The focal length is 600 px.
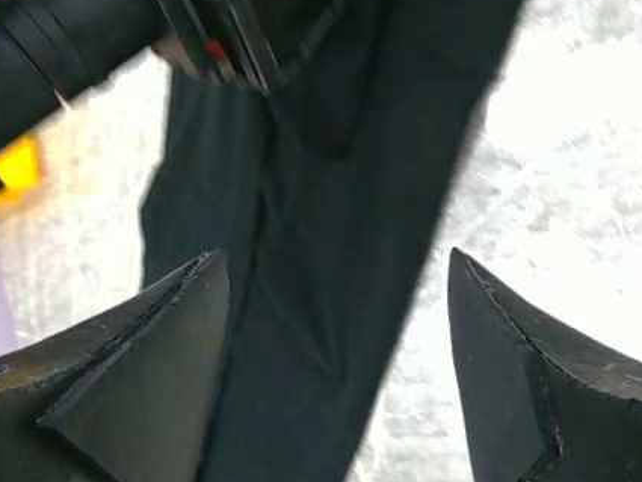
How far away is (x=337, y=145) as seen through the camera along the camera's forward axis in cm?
34.6

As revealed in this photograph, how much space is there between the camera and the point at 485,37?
0.274m

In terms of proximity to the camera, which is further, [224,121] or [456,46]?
[224,121]

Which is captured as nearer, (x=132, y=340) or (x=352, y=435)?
(x=132, y=340)

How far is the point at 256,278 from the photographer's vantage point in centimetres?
42.7

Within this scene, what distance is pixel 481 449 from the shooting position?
11.0cm

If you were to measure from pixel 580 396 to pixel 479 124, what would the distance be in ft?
0.790

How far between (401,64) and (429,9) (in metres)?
0.032

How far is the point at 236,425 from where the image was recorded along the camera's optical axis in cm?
47.3

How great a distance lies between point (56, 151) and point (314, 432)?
41.5cm

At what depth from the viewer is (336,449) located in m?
0.400

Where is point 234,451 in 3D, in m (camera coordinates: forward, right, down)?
(0.481, -0.066, 0.163)

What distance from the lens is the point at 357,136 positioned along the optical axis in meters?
0.337

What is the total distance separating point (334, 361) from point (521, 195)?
16.9cm

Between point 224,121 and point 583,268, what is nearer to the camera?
point 583,268

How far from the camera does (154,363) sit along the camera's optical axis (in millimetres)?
100

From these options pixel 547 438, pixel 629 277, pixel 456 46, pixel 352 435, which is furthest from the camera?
pixel 352 435

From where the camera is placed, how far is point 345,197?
35.1 centimetres

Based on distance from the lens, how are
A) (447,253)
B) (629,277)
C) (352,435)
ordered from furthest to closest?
(352,435), (447,253), (629,277)

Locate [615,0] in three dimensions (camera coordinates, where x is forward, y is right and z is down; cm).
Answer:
(23.2, 12.3, -10.0)

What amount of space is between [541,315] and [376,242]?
23.9cm

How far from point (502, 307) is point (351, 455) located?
31.4cm

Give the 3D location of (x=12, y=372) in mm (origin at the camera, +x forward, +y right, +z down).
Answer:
(80, -39, 17)
